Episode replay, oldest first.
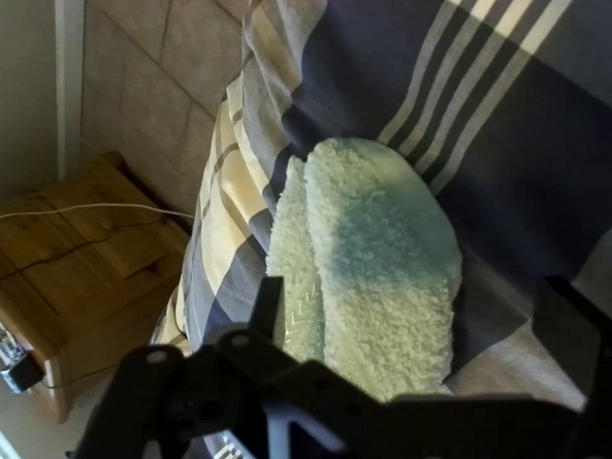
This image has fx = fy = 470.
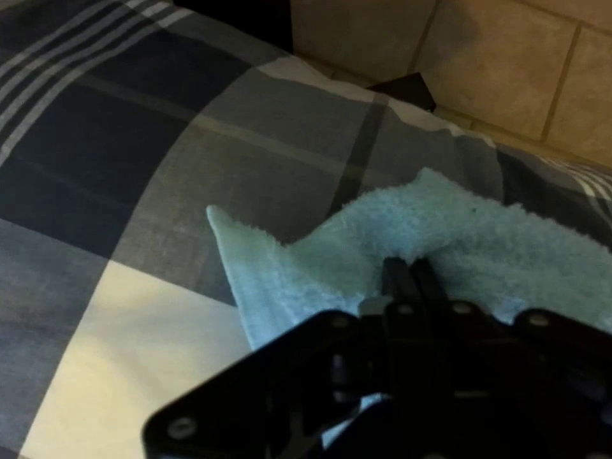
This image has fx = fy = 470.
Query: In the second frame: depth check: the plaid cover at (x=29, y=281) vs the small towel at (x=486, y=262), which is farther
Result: My answer is the plaid cover.
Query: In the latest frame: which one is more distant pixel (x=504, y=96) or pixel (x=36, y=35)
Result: Pixel (x=504, y=96).
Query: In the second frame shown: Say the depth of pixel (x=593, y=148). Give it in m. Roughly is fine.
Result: 1.02 m from the camera.
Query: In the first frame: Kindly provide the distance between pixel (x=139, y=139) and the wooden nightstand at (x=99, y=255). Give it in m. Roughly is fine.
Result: About 0.46 m.
